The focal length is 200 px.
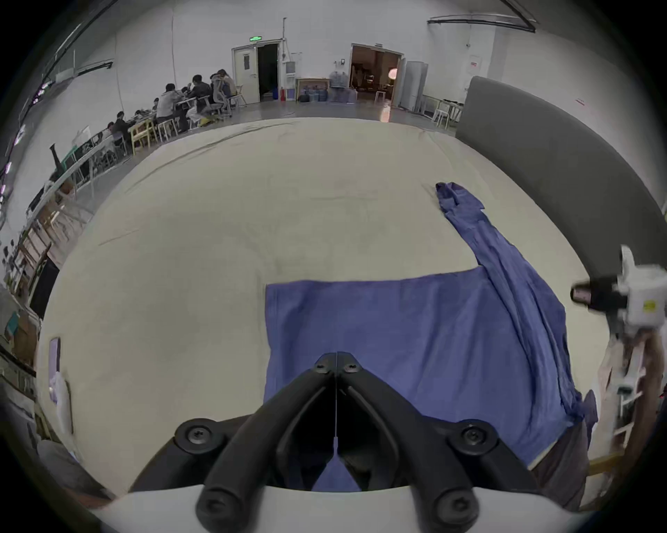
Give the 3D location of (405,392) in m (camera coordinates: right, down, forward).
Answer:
(0.078, 0.138, 0.179)

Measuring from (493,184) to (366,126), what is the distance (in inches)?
25.09

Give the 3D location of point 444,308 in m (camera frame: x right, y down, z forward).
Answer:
(0.154, 0.057, 0.245)

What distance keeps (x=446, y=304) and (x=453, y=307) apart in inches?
0.46

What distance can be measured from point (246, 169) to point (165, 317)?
0.419 meters

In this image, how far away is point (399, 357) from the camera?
20.5 cm

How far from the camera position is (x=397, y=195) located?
1.353 ft

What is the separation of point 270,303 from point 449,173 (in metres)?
0.663

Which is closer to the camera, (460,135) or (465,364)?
(465,364)

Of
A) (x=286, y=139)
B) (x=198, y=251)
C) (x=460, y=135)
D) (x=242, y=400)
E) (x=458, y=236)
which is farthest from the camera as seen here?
(x=460, y=135)

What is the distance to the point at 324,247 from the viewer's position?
30.3 centimetres

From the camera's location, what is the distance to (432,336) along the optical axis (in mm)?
220

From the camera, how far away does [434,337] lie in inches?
8.64

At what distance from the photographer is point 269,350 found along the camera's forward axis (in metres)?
0.204

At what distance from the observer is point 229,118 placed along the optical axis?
10.402ft

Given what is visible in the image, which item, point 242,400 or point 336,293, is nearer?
point 242,400

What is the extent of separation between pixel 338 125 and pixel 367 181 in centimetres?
57.3

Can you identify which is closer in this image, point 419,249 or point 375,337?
point 375,337

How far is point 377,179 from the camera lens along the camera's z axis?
17.75 inches

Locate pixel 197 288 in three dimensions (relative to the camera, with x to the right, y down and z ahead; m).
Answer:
(-0.200, 0.031, 0.244)

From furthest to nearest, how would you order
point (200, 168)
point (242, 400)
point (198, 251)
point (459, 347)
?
point (200, 168)
point (198, 251)
point (459, 347)
point (242, 400)

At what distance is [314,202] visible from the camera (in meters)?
0.372

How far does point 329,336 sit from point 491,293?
271mm
